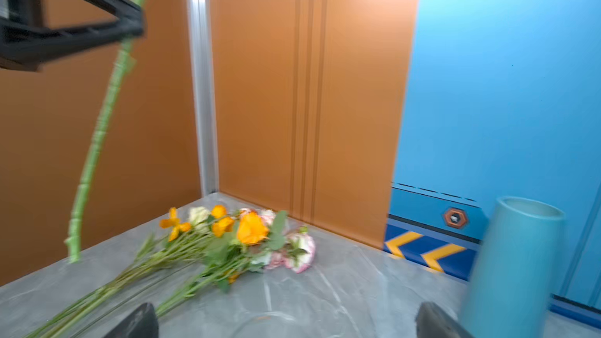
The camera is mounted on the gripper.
tool tip to the tall blue vase at [507, 300] = 17 inches.
